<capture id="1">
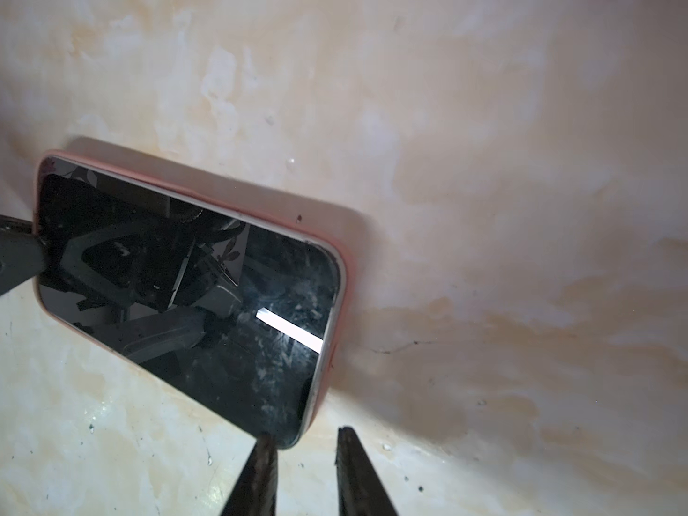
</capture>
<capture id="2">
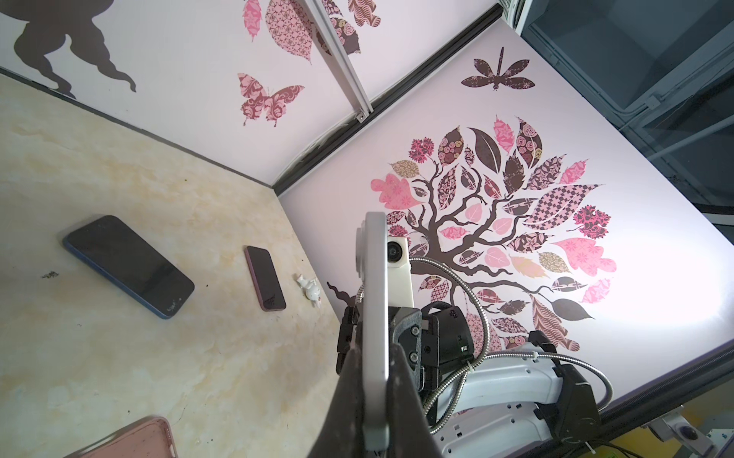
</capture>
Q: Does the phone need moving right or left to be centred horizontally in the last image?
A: right
